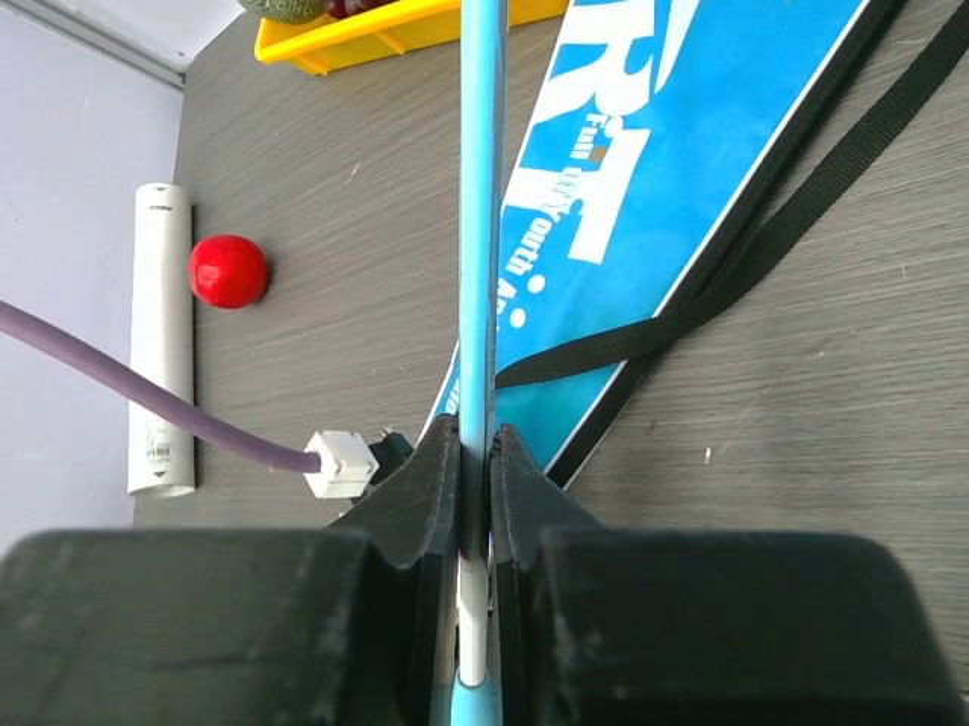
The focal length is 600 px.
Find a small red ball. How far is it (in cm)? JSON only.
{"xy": [227, 263], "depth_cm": 58.8}
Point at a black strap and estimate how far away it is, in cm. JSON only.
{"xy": [869, 136], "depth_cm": 28.4}
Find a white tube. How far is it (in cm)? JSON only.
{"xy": [159, 446], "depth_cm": 63.0}
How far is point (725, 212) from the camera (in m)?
0.30
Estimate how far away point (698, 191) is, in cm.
31.1
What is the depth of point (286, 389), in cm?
57.8
